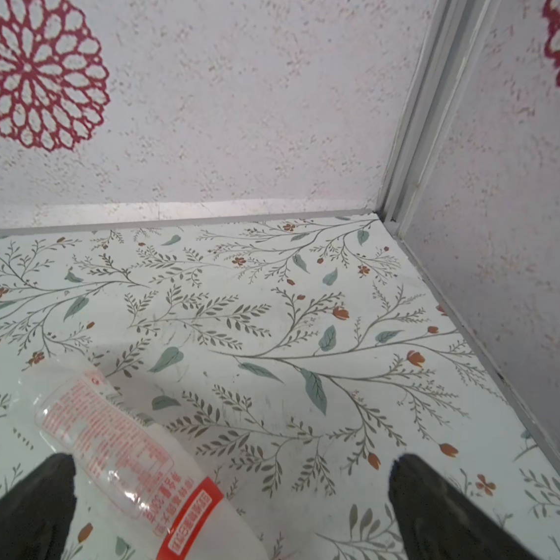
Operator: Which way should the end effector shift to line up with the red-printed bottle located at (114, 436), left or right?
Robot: left
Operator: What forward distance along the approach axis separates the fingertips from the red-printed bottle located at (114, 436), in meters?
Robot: 0.07
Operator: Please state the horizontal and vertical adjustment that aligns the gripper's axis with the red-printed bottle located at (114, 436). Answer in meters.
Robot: 0.07 left and 0.07 down
